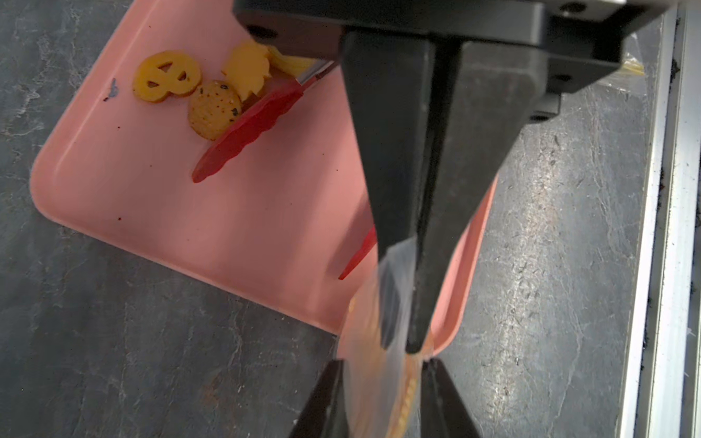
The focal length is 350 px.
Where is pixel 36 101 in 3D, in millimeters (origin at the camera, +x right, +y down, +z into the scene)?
(-237, -85, 282)

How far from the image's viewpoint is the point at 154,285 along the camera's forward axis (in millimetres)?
257

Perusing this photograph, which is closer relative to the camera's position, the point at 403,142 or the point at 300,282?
the point at 403,142

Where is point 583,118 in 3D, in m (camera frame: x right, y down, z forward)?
(0.187, -0.076, 0.259)

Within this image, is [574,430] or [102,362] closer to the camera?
[574,430]

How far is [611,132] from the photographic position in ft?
0.838

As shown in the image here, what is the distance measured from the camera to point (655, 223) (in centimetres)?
24.6

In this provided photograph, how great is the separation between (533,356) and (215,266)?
22.2 cm

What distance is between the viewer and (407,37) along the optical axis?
75 mm

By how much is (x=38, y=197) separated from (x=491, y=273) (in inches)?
12.31

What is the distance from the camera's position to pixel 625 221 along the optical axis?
24.6 cm

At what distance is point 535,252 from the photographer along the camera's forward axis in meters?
0.246

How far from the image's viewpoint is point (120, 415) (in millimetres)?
245

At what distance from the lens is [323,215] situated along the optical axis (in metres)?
0.255

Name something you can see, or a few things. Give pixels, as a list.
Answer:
- resealable bag (366,397)

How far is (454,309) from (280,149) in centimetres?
16.3

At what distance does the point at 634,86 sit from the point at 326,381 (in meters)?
0.317

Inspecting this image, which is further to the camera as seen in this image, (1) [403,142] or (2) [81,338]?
(2) [81,338]
